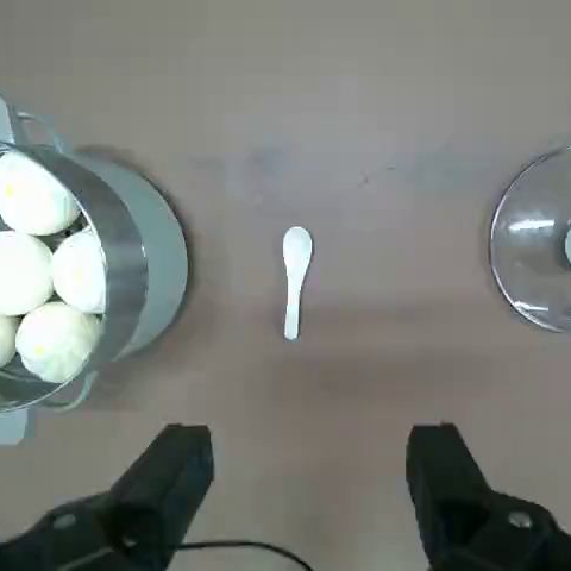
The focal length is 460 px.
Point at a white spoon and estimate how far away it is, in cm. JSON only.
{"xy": [297, 243], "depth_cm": 57.9}
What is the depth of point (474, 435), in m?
0.62
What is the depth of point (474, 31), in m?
0.55
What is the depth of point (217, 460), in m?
0.63
